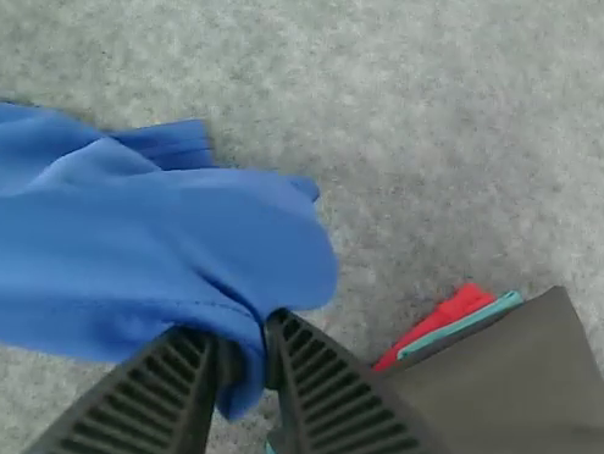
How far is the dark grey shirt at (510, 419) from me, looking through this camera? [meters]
About 0.267 meters
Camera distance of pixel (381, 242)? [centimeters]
About 32.2 centimeters
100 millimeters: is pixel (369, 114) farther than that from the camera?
Yes
